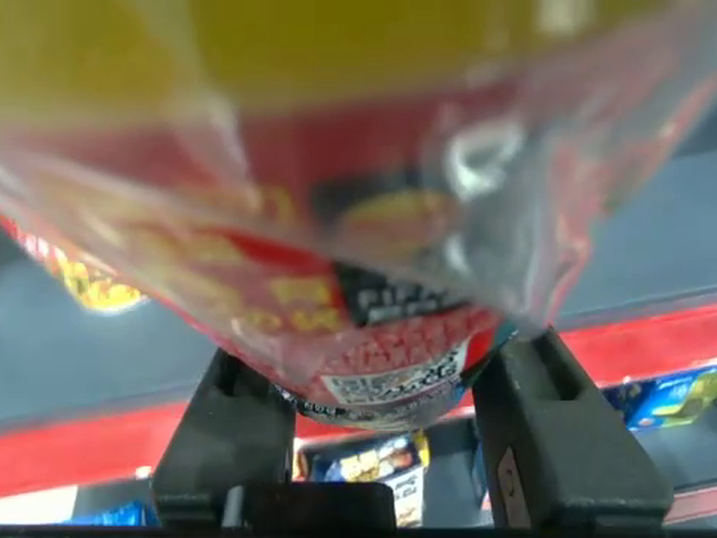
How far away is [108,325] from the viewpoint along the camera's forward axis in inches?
11.86

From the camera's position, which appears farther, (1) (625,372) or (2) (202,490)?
(1) (625,372)

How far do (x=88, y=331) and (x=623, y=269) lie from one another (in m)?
0.33

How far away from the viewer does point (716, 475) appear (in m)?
0.60

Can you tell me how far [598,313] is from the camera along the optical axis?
277mm

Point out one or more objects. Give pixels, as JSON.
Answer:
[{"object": "film-wrapped red noodle cup", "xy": [354, 256]}]

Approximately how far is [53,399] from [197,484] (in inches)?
10.05

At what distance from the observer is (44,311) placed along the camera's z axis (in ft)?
1.02

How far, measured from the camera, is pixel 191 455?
71 mm

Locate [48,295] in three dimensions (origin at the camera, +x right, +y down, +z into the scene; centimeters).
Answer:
(-21.0, 1.8, 32.1)

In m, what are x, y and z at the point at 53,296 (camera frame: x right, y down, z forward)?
(-0.206, 0.019, 0.320)

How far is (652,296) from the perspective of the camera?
11.11 inches

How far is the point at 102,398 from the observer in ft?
0.88

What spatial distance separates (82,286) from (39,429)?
0.272 feet

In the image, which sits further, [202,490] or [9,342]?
[9,342]

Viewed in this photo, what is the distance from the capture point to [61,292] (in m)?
0.32

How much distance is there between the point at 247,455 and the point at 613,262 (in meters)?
0.28
